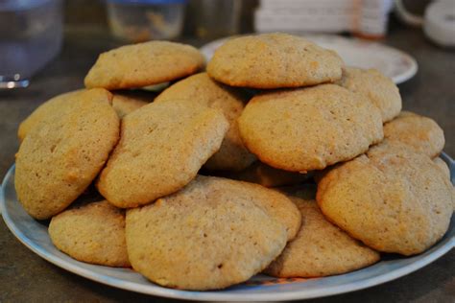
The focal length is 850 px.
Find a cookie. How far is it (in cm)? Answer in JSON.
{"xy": [203, 238], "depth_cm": 40.0}
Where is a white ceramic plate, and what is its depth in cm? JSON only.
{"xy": [354, 54], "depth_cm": 73.7}
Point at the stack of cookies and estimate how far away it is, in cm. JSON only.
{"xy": [234, 164], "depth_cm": 46.0}
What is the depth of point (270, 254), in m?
0.40
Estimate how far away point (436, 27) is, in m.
0.83
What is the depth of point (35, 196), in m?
0.44
